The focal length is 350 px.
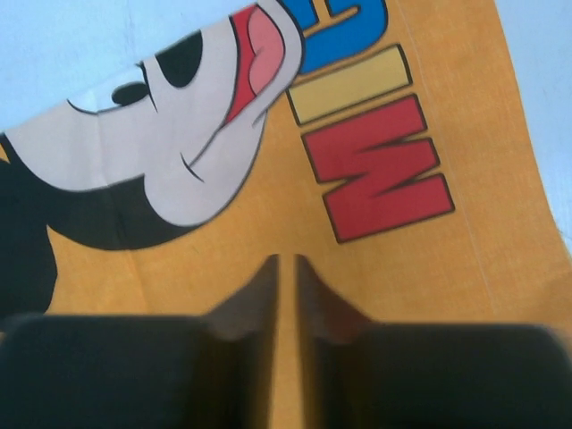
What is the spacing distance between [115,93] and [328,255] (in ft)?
0.664

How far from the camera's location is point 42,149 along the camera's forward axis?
0.931ft

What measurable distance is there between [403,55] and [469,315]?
16.3 centimetres

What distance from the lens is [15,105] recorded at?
0.292 metres

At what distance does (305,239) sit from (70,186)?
19.6 centimetres

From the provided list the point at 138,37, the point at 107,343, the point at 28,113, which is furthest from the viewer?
the point at 28,113

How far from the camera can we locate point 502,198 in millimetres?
201

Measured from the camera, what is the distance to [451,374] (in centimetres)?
3.1

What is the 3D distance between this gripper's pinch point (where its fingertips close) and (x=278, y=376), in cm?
7.2

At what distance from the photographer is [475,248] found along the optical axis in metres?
0.205

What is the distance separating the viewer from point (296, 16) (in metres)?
0.229

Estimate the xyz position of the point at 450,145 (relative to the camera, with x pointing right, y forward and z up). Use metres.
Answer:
(0.098, 0.208, 0.044)

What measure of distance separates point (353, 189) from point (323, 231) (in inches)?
1.30

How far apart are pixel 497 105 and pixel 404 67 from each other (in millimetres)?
58

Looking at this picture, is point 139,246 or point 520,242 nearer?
point 520,242

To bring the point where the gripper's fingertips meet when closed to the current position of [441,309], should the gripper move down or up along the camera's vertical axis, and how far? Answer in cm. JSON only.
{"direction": "down", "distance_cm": 3.7}

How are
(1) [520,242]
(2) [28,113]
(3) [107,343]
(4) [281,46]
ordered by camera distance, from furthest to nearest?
(2) [28,113] → (4) [281,46] → (1) [520,242] → (3) [107,343]

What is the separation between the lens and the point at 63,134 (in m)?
0.278

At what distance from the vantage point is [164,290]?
0.849ft

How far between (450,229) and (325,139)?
9.4 cm

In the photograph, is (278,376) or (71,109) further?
(71,109)

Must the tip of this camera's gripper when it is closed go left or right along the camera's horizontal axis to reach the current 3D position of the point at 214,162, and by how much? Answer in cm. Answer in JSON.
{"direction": "left", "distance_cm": 4.9}

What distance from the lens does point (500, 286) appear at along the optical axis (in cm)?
20.2

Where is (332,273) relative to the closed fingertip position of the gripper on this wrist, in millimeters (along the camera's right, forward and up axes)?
(31, 78, -18)

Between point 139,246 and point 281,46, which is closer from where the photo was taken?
point 281,46

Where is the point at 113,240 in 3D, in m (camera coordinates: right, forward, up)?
(-0.135, 0.269, -0.017)

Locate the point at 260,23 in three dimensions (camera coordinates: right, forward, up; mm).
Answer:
(-18, 236, 133)
